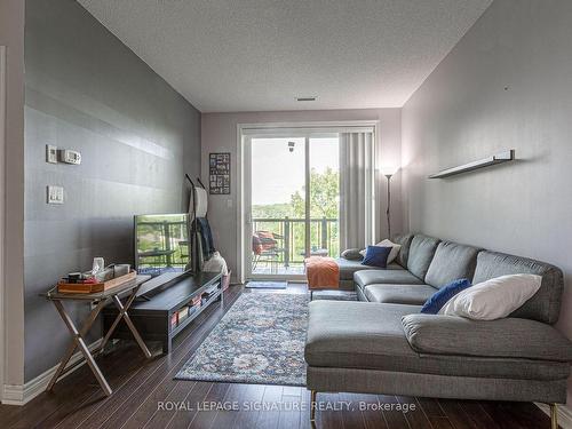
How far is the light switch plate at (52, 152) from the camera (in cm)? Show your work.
Opposite edges: (51, 144), (51, 163)
Actual size ≈ 12.3 cm
Size in pixels = 163 − 144 = 19 px
Focal length ≈ 340 px
Distance = focal length × actual size / size in pixels = 340 × 12.3 / 19 = 220.1 cm
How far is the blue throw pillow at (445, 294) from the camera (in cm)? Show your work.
Opposite edges: (423, 313), (465, 278)
Actual size ≈ 33.9 cm
Size in pixels = √((465 − 423)² + (313 − 278)²) = 55 px
Distance = focal length × actual size / size in pixels = 340 × 33.9 / 55 = 209.6 cm
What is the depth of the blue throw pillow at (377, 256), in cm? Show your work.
Opposite edges: (362, 264), (392, 247)
Actual size ≈ 42.8 cm
Size in pixels = √((392 − 362)² + (264 − 247)²) = 34 px
Distance = focal length × actual size / size in pixels = 340 × 42.8 / 34 = 428.0 cm
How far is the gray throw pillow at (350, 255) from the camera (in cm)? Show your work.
Opposite edges: (340, 254), (363, 255)
Actual size ≈ 31.1 cm
Size in pixels = √((363 − 340)² + (255 − 254)²) = 23 px
Distance = focal length × actual size / size in pixels = 340 × 31.1 / 23 = 459.7 cm
